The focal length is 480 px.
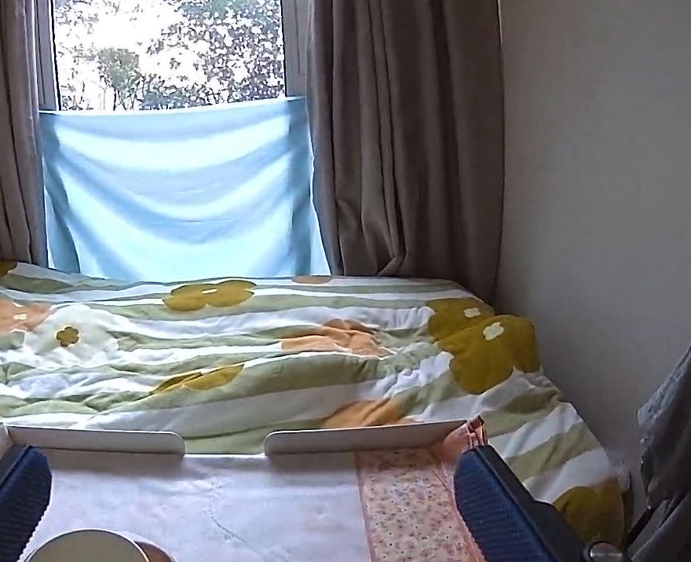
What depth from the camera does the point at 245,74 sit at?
1.508m

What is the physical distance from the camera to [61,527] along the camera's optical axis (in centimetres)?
43.9

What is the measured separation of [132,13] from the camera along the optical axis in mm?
1349

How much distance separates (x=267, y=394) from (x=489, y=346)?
19.61 inches

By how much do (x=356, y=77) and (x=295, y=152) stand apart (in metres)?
0.361

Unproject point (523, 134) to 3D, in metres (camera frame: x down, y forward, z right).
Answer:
(-0.434, 1.334, 0.546)

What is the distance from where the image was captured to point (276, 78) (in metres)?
1.533

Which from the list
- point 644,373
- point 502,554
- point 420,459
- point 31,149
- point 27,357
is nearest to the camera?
point 502,554

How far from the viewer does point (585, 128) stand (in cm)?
102.2

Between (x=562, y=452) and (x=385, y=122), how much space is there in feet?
3.321

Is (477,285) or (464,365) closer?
(464,365)

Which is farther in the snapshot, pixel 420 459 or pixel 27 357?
pixel 27 357

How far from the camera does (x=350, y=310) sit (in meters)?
1.344

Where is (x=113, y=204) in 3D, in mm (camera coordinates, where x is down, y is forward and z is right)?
(-280, 1537, -802)

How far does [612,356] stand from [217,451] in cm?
88.9

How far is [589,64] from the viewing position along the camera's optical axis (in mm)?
949

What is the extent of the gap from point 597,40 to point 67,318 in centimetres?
153.7

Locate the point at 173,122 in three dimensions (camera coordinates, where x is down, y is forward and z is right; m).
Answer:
(-0.544, 1.486, -0.558)

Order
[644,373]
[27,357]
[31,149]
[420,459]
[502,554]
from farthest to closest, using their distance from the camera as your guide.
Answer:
[31,149]
[27,357]
[644,373]
[420,459]
[502,554]

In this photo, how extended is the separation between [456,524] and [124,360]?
2.918 feet

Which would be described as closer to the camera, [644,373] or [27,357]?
[644,373]

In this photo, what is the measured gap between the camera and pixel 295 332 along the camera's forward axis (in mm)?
1235

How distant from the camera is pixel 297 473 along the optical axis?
1.860ft
